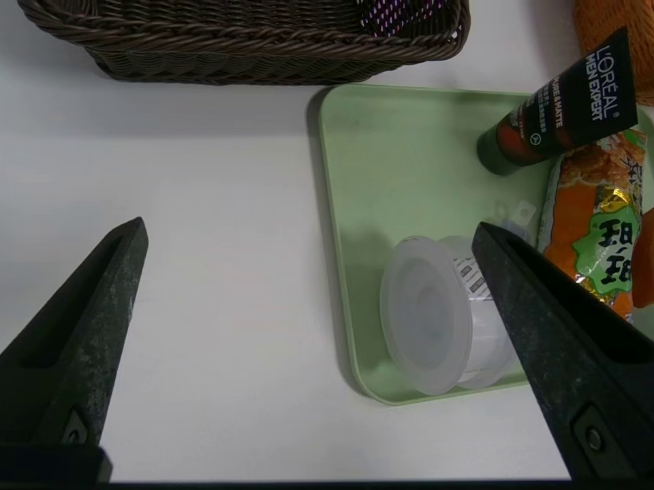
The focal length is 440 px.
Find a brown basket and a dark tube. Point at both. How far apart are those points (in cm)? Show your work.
Brown basket: at (210, 41), depth: about 26.3 cm
Dark tube: at (580, 109), depth: about 32.1 cm
Difference in the image plane: about 26.5 cm
Depth difference = 32.1 - 26.3 = 5.8 cm
Distance = sqrt(difference in the image plane^2 + depth difference^2) = sqrt(26.5^2 + 5.8^2) = 27.1 cm
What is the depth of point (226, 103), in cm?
36.8
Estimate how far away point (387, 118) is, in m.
0.400
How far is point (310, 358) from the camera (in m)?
0.331
